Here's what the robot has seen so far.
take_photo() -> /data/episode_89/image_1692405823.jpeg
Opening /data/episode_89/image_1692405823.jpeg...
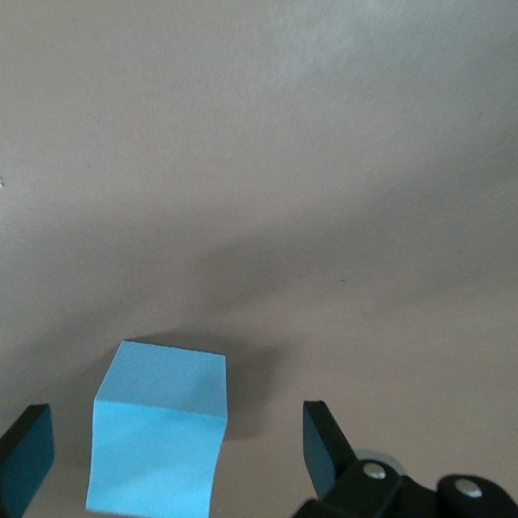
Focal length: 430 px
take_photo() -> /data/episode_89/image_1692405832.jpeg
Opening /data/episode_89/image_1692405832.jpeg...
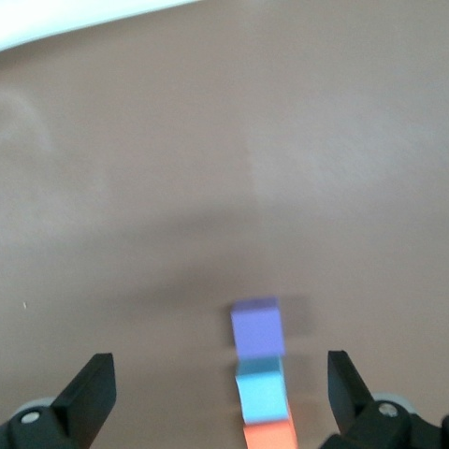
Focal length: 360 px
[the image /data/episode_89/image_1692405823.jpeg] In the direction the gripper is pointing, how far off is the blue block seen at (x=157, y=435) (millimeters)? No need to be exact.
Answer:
The fingertips would come level with the blue block seen at (x=157, y=435) after a forward move of 18 mm.
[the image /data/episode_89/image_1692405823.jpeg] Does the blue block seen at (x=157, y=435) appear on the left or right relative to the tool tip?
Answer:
Relative to my fingers, the blue block seen at (x=157, y=435) is on my left.
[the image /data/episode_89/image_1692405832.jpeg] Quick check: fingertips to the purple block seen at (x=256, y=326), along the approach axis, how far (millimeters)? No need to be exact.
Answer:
For the fingertips to be even with the purple block seen at (x=256, y=326), the arm must advance 287 mm.
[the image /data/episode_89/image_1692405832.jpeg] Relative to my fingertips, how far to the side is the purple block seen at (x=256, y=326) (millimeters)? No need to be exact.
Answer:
Seen from the wrist camera, the purple block seen at (x=256, y=326) is offset from the fingertips by 28 mm right.
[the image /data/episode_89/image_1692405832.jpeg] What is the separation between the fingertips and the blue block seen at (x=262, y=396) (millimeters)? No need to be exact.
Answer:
The Euclidean distance from the gripper fingertips to the blue block seen at (x=262, y=396) is 348 mm.
